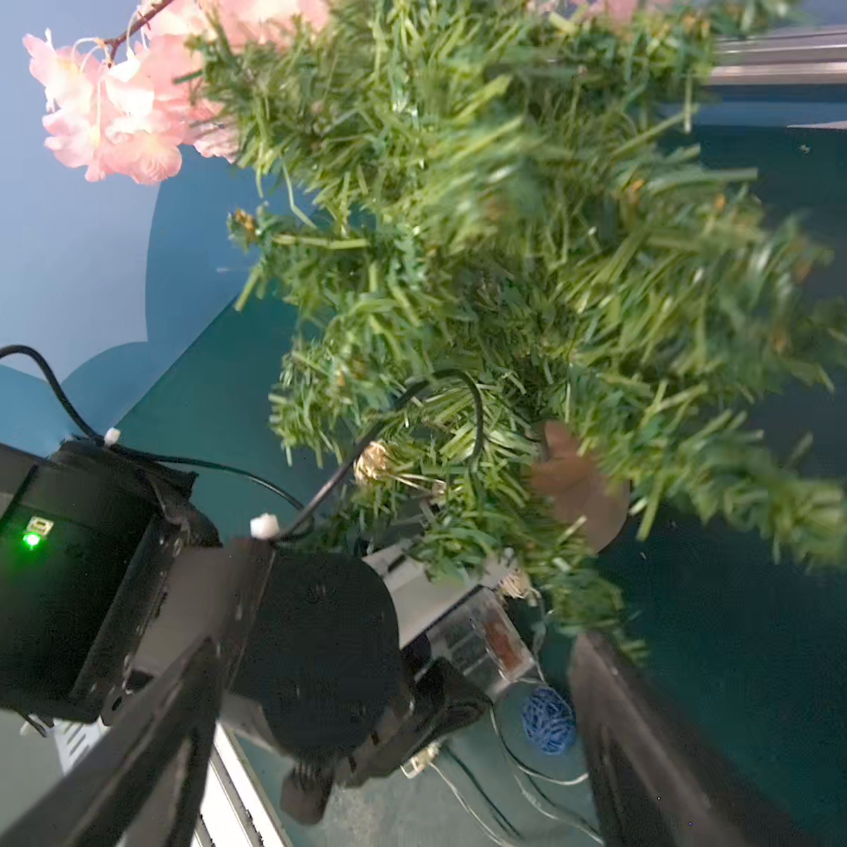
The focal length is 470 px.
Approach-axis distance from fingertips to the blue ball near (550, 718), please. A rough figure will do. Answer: 0.13 m
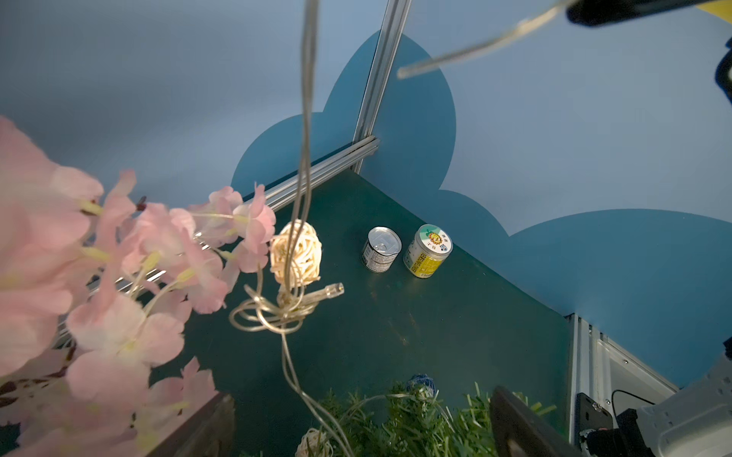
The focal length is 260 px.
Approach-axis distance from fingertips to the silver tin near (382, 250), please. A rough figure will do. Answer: 0.41 m
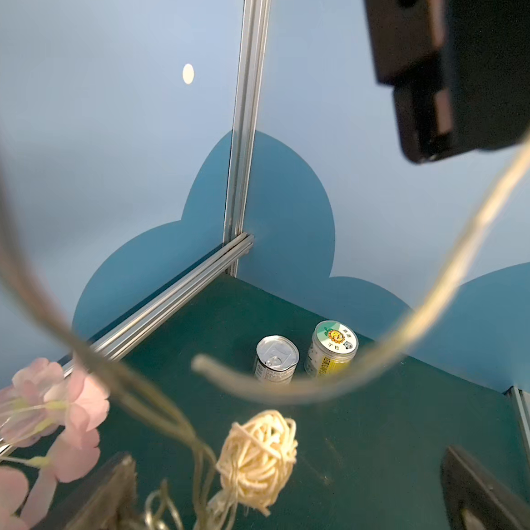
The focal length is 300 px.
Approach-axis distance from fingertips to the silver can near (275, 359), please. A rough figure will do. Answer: 0.34 m
